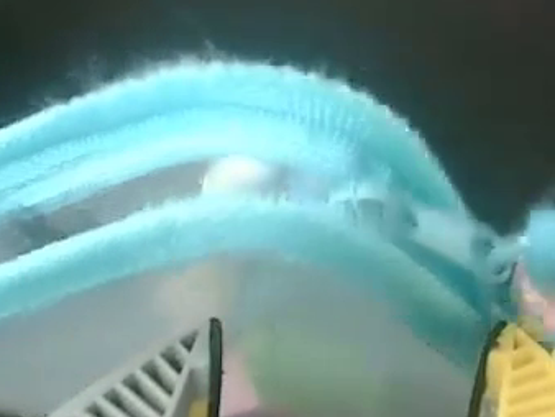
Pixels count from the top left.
Check whether pixel <171, 414> lies at a greater depth than pixel <319, 9>. Answer: no
From where this photo was taken, how far away is pixel <151, 4>? (in centimeters) Answer: 53.7cm
Which is the more faraway one, pixel <411, 100> or pixel <197, 366>? Answer: pixel <411, 100>
dist pixel <424, 294> to pixel <171, 414>? (in centimeters) Answer: 5.4cm
i need the depth for pixel <424, 294>
(in centimeters) Answer: 14.3cm
I need to know if pixel <513, 337> is closer than 25cm to the camera. Answer: yes
Estimate, in the real 3D scene, the distance from pixel <411, 100> to pixel <319, 9>. (in centimeters) Answer: 11.2cm
